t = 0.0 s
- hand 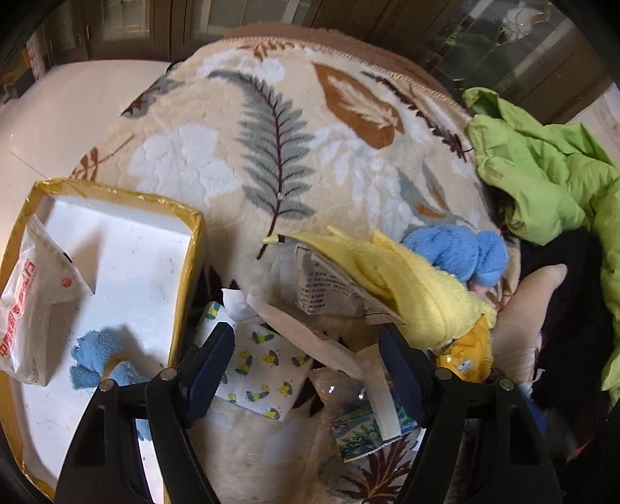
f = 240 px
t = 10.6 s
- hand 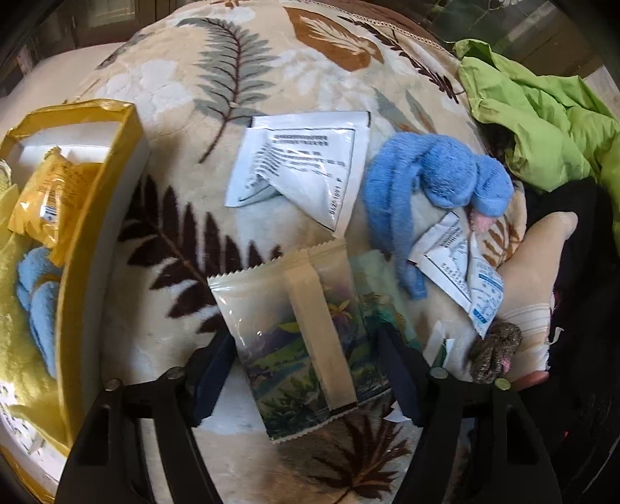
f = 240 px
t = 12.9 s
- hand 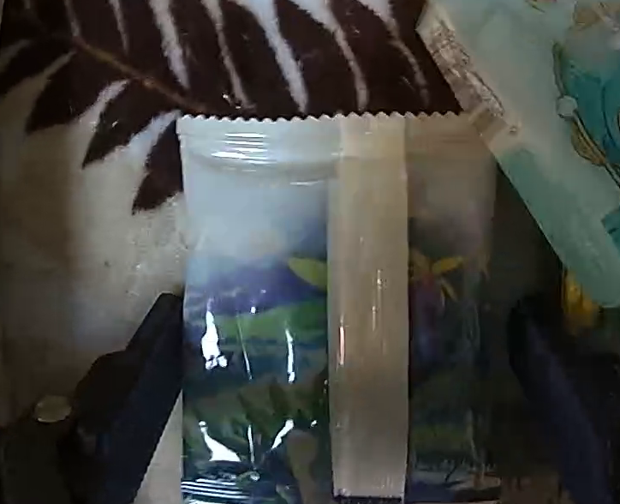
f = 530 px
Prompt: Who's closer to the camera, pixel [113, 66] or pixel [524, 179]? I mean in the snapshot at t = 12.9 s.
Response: Pixel [524, 179]

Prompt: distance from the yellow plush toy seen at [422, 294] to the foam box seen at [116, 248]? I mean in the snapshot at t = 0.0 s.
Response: 21.1cm

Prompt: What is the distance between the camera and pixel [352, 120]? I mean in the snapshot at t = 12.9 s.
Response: 9.9cm

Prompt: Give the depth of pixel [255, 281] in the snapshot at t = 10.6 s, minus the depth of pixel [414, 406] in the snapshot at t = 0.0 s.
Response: 3.9cm

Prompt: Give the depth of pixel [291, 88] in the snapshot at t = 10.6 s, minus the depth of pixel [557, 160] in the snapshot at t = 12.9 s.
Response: 6.4cm

